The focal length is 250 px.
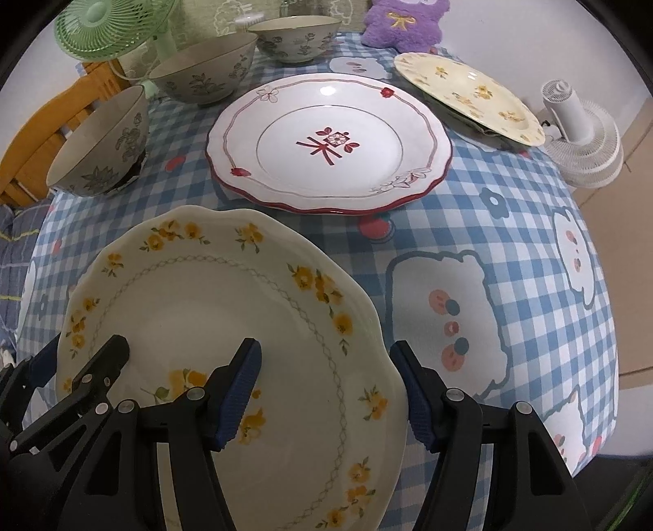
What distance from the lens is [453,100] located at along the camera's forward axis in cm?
17.1

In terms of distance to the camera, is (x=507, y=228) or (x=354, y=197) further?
(x=507, y=228)

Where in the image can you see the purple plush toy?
[403,20]

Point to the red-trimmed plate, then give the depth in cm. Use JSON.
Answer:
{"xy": [326, 143], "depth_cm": 17.8}

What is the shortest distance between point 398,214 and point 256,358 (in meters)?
0.125

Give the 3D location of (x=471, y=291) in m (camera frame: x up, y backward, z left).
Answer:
(-0.007, -0.142, -0.094)

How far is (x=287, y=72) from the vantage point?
9.57 inches

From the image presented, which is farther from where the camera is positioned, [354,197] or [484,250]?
[484,250]

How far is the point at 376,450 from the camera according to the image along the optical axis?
0.084 meters

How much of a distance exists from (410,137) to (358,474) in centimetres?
22.0

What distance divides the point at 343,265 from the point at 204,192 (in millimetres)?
120

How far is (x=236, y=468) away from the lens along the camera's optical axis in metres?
0.100

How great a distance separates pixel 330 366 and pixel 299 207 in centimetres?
7.9

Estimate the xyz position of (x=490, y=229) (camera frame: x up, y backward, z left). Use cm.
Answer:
(3.9, -15.8, -12.6)

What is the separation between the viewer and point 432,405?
0.228ft

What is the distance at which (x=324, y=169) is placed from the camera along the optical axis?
6.60 inches

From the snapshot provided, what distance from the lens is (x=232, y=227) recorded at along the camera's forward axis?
119mm

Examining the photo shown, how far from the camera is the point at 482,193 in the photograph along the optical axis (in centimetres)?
17.0

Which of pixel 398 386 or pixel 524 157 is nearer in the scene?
pixel 398 386
